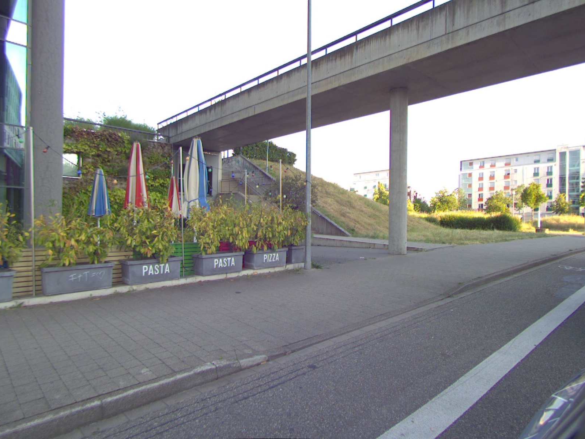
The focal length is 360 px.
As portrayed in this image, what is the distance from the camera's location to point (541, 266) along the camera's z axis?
10640 millimetres

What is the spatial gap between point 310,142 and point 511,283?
532 cm

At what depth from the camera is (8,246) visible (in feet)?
16.3

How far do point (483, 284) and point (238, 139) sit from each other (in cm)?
1564

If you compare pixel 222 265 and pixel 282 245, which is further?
pixel 282 245

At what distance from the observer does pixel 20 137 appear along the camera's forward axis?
5.20m

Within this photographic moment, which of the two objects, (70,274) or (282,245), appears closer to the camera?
(70,274)

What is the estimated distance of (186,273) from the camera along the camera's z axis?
734cm

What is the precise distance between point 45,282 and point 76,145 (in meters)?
14.8

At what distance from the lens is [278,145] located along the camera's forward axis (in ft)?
99.0

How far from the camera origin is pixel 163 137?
2221 centimetres

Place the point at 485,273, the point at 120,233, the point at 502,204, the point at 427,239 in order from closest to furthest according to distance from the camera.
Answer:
the point at 120,233, the point at 485,273, the point at 427,239, the point at 502,204

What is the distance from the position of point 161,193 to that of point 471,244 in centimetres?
1611

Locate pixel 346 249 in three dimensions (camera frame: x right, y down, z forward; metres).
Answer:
(2.06, 1.10, 14.04)

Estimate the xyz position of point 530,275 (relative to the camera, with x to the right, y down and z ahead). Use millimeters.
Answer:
(5708, 1299, 9084)

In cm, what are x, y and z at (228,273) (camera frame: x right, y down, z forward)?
(-137, 111, 769)

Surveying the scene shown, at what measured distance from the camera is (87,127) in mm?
21107

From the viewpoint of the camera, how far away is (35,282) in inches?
211

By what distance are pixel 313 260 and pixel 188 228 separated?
14.5ft

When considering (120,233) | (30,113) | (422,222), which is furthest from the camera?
(422,222)

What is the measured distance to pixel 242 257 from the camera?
8.46 metres

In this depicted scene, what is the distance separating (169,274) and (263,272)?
2.20 metres

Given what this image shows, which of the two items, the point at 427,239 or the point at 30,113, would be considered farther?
the point at 427,239
